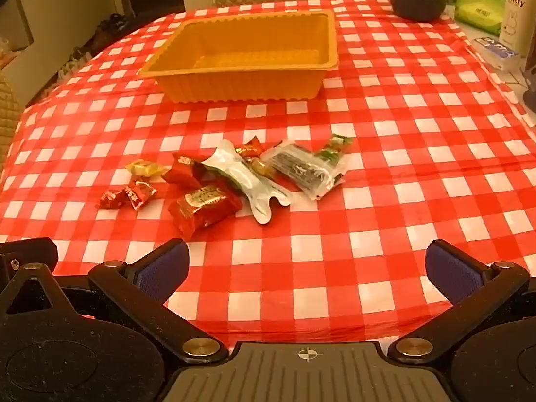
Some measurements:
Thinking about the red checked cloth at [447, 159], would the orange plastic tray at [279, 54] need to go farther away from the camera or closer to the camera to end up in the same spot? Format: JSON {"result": "closer"}
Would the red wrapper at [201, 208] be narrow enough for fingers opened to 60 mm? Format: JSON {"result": true}
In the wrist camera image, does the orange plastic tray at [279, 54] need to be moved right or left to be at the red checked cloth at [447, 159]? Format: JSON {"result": "right"}
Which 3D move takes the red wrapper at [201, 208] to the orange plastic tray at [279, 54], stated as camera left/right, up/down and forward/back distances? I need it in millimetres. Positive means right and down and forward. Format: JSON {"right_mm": 52, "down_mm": -225, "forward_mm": 282}
